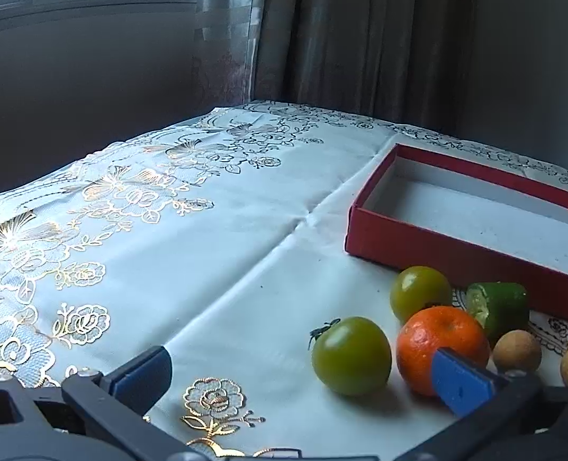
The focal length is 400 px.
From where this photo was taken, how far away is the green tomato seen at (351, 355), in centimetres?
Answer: 15.3
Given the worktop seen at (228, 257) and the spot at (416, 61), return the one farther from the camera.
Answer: spot at (416, 61)
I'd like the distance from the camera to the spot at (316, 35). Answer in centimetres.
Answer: 73.1
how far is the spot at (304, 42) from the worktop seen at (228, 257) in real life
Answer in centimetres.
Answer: 63.7
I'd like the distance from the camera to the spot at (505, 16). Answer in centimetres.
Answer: 100.9
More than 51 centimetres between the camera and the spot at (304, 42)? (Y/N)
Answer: Y
